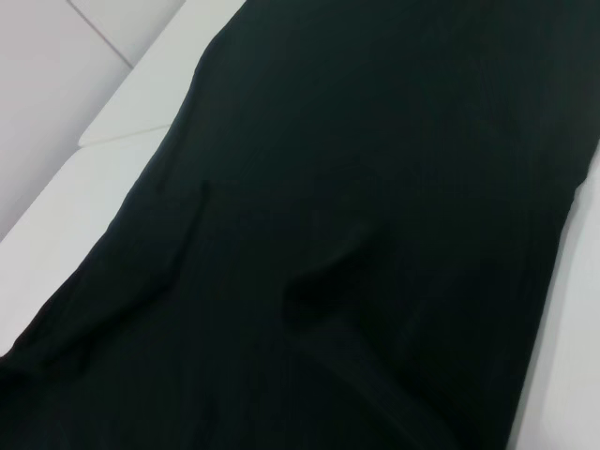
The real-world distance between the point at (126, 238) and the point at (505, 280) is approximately 35 centimetres.
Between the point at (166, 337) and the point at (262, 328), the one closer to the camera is the point at (262, 328).
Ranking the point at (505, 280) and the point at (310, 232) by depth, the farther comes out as the point at (310, 232).
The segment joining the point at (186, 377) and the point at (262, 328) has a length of 6 centimetres.
